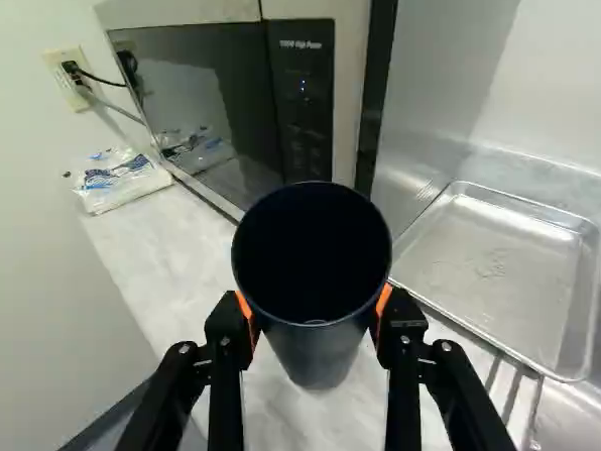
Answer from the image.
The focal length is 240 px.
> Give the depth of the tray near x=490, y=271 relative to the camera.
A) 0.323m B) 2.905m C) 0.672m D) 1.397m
A)
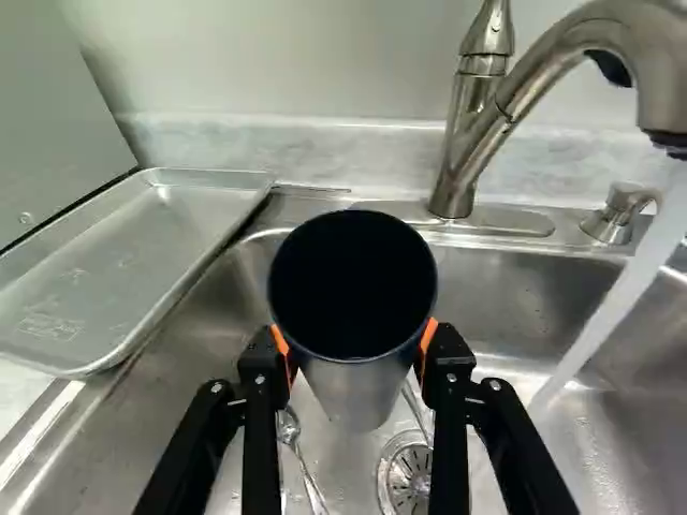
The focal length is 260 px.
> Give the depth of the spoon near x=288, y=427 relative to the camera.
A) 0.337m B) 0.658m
A)
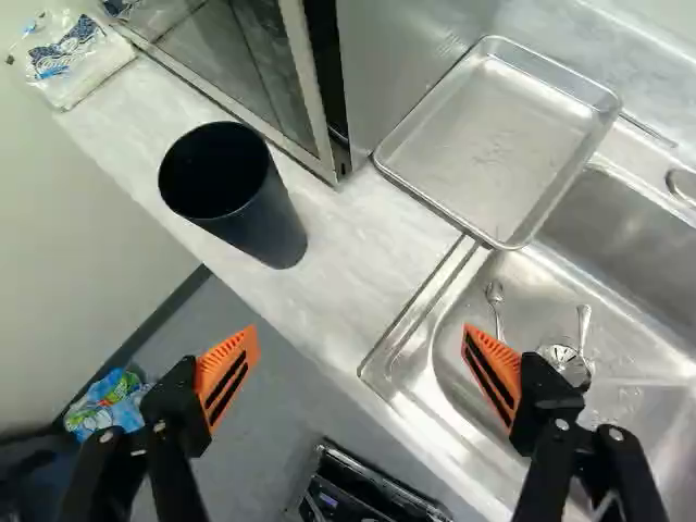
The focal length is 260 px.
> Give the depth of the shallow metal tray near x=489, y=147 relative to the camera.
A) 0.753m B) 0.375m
B)
